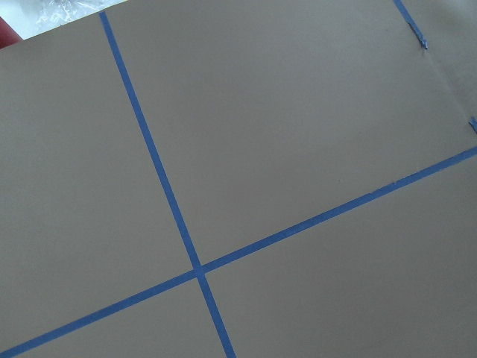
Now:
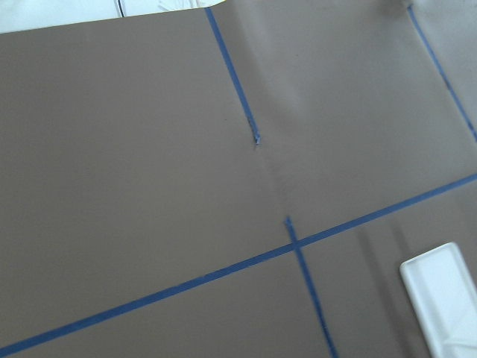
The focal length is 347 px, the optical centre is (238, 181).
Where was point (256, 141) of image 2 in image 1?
[423, 46]
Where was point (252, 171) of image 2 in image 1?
[425, 76]
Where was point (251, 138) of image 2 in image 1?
[417, 44]
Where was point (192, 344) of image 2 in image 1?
[396, 246]
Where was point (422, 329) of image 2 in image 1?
out of view
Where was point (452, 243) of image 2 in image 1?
out of view
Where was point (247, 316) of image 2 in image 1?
[446, 218]
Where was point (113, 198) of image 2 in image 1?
[294, 120]
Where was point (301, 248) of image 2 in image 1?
out of view
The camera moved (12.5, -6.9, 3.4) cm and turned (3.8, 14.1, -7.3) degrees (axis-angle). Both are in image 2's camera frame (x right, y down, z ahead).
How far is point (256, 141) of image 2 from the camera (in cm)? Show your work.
Same point in image 1: (423, 46)
Lens distortion: small
Without the rotation = (423, 46) rotated by (-3.8, -14.1, 7.3) degrees = (334, 100)
Disparity in x = 334 − 256 = 78 px
Pixels from centre = 334 − 238 = 96 px
Depth = (focal length × move right − pixels from centre × move ahead) / disparity = (347 × 12.5 − 96 × 3.4) / 78 = (4337.5 − 326.4) / 78 = 4011.1 / 78 = 51.4 cm
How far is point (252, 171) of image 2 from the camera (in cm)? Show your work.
Same point in image 1: (425, 76)
Lens distortion: small
Without the rotation = (425, 76) rotated by (-3.8, -14.1, 7.3) degrees = (333, 126)
Disparity in x = 333 − 252 = 81 px
Pixels from centre = 333 − 238 = 95 px
Depth = (focal length × move right − pixels from centre × move ahead) / disparity = (347 × 12.5 − 95 × 3.4) / 81 = (4337.5 − 323) / 81 = 4014.5 / 81 = 49.6 cm
